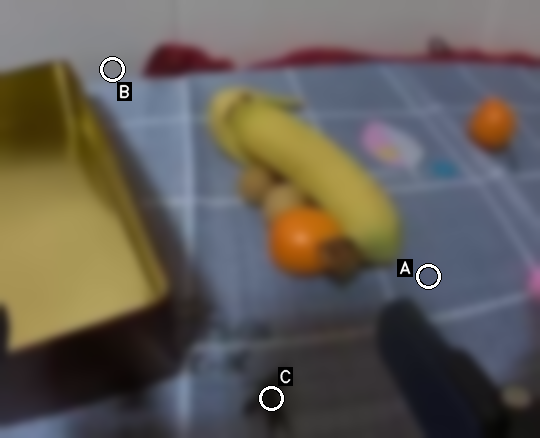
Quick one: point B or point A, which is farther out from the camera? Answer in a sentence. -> It's point B.
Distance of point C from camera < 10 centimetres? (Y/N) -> N
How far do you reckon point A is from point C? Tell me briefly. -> Around 11.1 centimetres.
